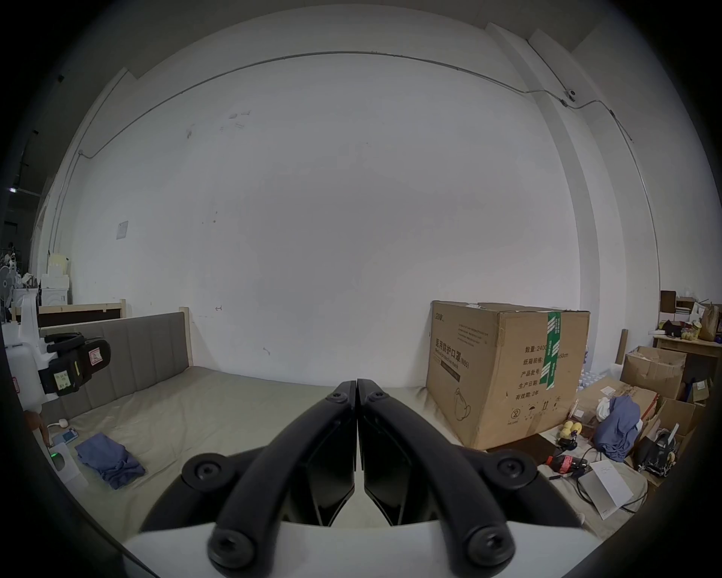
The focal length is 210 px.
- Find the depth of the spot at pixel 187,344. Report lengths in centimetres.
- 105.5 centimetres
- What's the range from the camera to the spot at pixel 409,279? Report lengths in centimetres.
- 113.4 centimetres
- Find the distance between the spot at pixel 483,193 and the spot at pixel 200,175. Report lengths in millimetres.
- 1948 millimetres
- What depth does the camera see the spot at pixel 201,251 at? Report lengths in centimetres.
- 110.2 centimetres
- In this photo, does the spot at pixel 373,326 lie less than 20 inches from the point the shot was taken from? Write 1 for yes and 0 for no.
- 0
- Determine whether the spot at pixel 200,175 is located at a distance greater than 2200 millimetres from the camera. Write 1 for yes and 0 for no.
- 0
